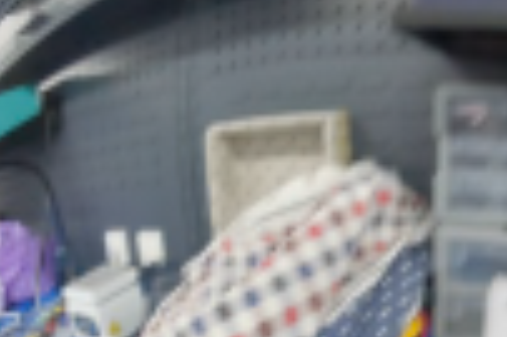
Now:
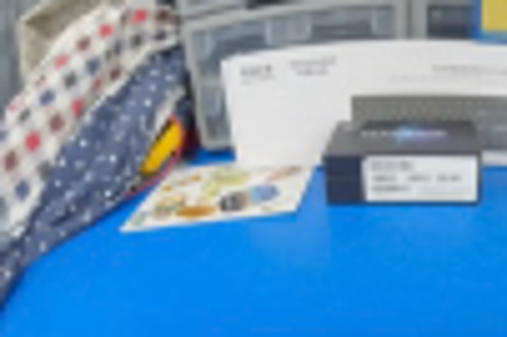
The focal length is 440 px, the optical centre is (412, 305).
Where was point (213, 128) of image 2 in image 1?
[451, 328]
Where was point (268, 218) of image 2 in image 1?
out of view
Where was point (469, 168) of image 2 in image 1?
out of view
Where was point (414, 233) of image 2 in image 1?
out of view
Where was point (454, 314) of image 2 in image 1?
out of view
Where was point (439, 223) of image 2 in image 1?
out of view
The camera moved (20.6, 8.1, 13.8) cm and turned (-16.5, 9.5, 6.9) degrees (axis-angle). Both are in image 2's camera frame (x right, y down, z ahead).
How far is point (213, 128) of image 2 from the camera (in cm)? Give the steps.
In image 1: (451, 328)
Lens distortion: too large to triangulate
Estimated depth ≈ 51.2 cm
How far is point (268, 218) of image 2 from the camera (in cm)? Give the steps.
In image 1: out of view, so can't triangulate
Estimated depth ≈ 40.5 cm
